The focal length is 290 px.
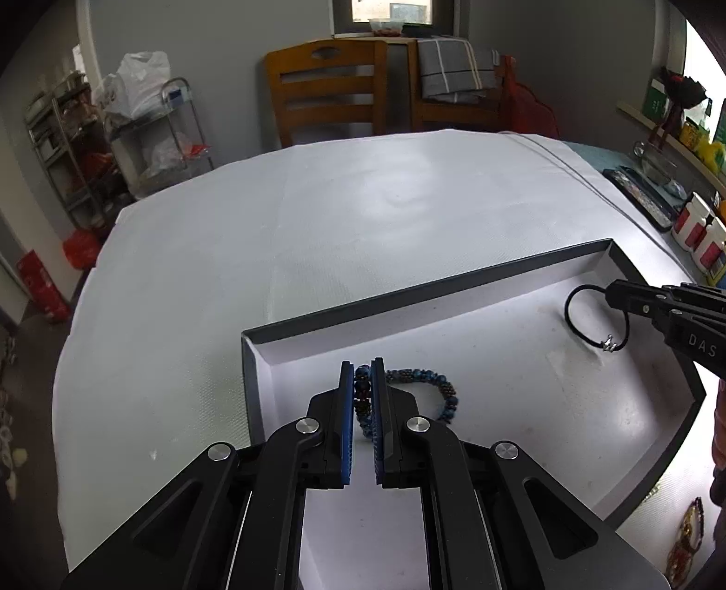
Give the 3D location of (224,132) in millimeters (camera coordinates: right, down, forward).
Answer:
(-521, -614, 866)

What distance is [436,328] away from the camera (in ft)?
0.579

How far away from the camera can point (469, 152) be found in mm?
339

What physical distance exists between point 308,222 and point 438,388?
18.1cm

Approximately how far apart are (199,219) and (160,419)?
0.214 meters

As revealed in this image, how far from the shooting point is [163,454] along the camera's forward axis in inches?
5.04

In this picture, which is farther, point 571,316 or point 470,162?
point 470,162

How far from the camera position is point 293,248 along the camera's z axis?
0.231 metres

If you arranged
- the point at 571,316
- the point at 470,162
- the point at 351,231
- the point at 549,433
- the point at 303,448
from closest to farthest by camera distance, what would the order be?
the point at 303,448
the point at 549,433
the point at 571,316
the point at 351,231
the point at 470,162

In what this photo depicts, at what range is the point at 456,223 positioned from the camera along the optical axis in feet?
0.801

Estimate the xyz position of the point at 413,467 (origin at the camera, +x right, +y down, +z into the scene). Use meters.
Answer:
(0.012, 0.043, 0.061)

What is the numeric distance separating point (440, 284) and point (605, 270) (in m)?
0.180

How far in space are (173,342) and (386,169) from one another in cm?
27.7

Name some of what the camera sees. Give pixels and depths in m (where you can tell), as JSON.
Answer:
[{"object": "shallow dark-rimmed tray", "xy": [423, 295], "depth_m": 0.155}, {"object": "small silver charm", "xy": [609, 344], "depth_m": 0.155}, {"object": "metal rack", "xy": [75, 150]}, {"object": "blue beaded bracelet", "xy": [445, 394]}]

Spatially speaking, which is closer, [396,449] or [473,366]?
[396,449]

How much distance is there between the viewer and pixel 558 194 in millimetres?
283

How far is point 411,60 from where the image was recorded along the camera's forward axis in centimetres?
71.1

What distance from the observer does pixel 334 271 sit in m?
0.213
